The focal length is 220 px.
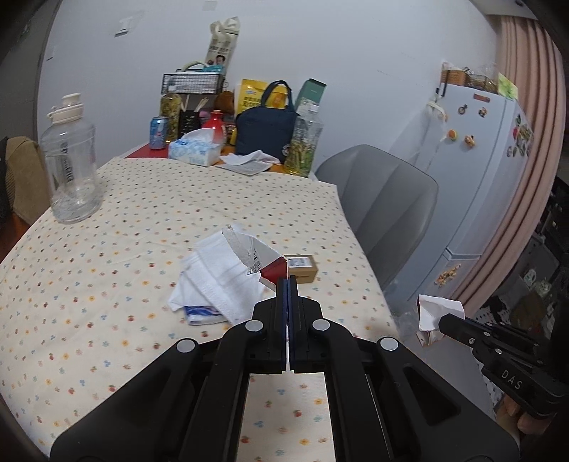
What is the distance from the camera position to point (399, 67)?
822mm

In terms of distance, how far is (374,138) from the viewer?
1.059 m

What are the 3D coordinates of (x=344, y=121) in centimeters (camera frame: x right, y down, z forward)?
(30.6, -54.3, 99.9)

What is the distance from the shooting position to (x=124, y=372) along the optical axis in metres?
0.133

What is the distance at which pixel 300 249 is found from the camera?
0.370m

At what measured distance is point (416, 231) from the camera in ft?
1.790

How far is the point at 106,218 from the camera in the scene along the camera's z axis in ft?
0.988

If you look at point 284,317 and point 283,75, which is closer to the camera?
point 284,317

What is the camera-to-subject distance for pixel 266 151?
2.320 ft

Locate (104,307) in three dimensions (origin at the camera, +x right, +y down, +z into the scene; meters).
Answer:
(-0.212, 0.094, 0.180)

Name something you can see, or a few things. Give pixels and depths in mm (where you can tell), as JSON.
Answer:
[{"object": "clear water jug", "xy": [71, 164]}, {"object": "navy bag", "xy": [265, 130], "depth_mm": 672}, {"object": "flowered tablecloth", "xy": [142, 220], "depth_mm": 326}, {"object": "tissue box", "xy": [194, 149], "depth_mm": 544}]

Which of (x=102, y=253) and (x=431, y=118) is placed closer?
(x=102, y=253)

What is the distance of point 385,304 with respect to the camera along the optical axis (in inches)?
11.93

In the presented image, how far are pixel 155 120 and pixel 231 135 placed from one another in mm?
313

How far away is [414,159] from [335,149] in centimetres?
50.4

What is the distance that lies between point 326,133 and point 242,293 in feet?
3.306

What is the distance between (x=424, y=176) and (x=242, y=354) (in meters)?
0.770

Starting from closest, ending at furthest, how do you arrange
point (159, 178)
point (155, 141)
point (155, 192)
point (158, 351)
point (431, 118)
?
point (158, 351), point (155, 192), point (159, 178), point (155, 141), point (431, 118)
